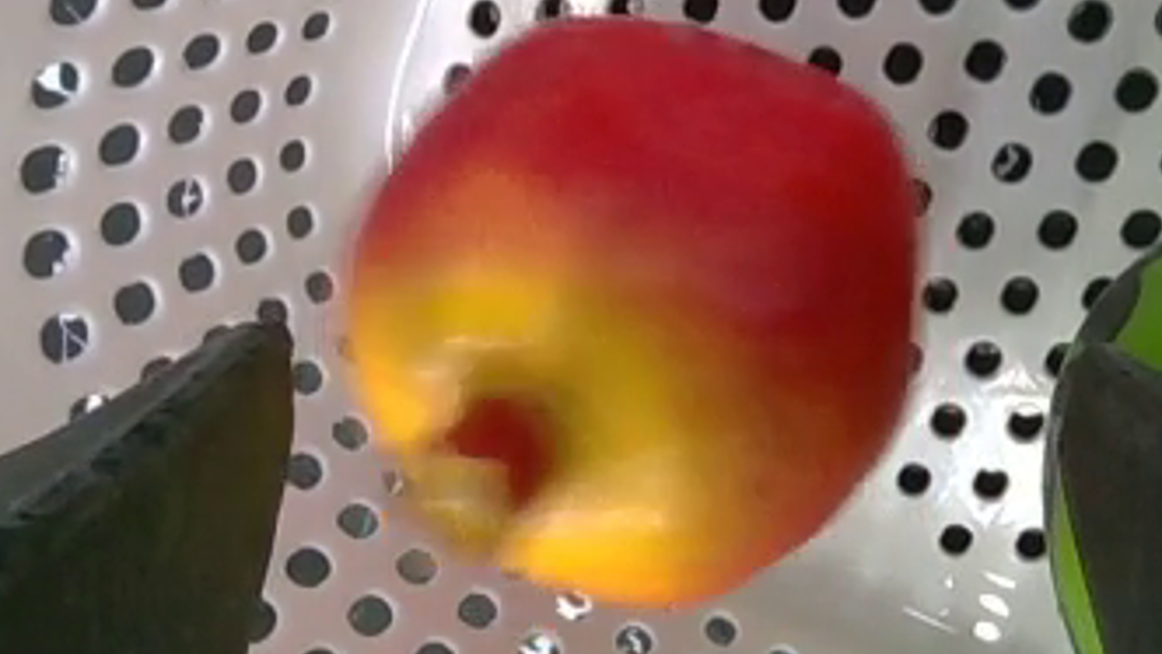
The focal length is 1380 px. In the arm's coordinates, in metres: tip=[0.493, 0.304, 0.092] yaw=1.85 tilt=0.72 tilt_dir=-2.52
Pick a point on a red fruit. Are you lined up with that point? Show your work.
Red fruit: pixel (635, 278)
Spot straight below the gripper: (678, 355)
Gap right in the image ≈ -0.006 m
Gap up in the image ≈ 0.009 m
Image right, in the arm's axes = (cos(yaw), sin(yaw)) = (cos(1.85), sin(1.85)) = (-0.276, 0.961)
Image up, in the arm's axes = (-sin(yaw), cos(yaw)) = (-0.961, -0.276)
Move = gap right * image right + gap up * image up = -0.006 * (-0.276, 0.961) + 0.009 * (-0.961, -0.276) = (-0.007, -0.008) m
Goal = tip + move = (0.493, 0.304) + (-0.007, -0.008) = (0.486, 0.296) m
Distance to move = sqrt((-0.007)^2 + (-0.008)^2) = 0.011 m
Lined up (within 0.02 m)? 0.011 < 0.02, so yes
